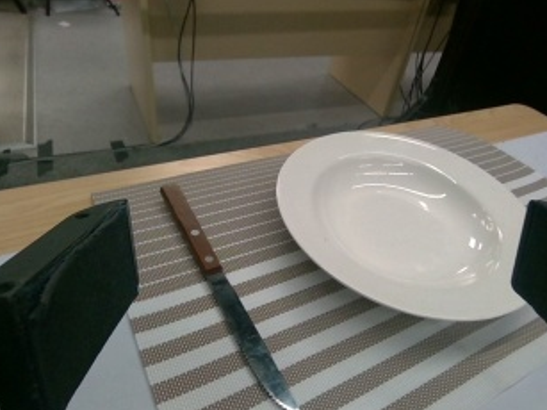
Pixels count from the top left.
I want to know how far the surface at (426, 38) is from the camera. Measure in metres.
Its depth is about 1.704 m.
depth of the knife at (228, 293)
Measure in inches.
10.3 in from the camera.
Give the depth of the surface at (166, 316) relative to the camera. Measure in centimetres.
Close to 24.8 cm.
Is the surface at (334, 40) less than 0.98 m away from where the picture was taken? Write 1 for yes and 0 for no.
0
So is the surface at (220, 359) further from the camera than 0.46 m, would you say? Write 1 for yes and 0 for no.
0
